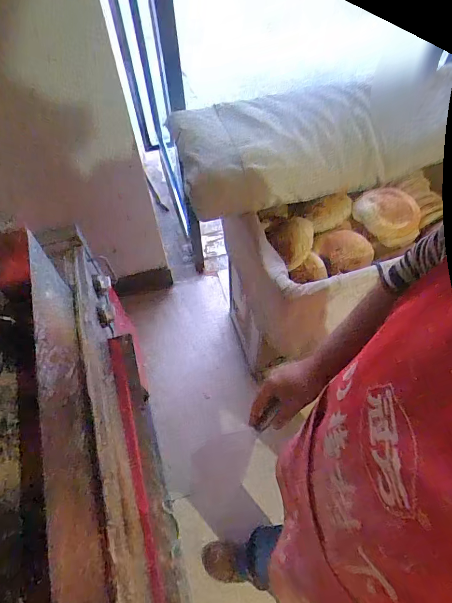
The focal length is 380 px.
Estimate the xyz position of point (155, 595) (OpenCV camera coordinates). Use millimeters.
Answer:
(-112, 467, 606)

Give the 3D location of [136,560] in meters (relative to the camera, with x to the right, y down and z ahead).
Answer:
(-0.142, 0.413, 0.608)

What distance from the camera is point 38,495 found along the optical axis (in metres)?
0.54

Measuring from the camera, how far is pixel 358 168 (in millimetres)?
912

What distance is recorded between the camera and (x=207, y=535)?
1.19 m

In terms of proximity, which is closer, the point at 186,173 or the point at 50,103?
the point at 186,173

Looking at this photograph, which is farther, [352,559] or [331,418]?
[331,418]

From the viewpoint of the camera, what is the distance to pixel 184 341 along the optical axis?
1.49 m

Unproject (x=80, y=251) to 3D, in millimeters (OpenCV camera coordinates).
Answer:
(-332, -115, 872)

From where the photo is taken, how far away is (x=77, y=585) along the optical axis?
1.686 ft

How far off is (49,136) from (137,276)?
613 mm

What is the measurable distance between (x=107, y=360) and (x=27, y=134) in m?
0.68

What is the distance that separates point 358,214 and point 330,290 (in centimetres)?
22.7

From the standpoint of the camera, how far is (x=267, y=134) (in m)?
0.78

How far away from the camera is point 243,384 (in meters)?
1.40

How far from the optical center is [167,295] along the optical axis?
1.59 m

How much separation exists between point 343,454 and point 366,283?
459 millimetres

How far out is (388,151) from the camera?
33.96 inches

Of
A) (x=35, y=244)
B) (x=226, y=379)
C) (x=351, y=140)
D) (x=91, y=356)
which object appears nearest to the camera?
(x=35, y=244)

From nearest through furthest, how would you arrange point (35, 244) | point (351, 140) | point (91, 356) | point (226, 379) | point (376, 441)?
point (376, 441)
point (35, 244)
point (91, 356)
point (351, 140)
point (226, 379)

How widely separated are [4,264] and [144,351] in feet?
2.55

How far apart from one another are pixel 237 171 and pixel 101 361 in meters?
0.47

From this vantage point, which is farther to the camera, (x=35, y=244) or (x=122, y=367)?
(x=122, y=367)
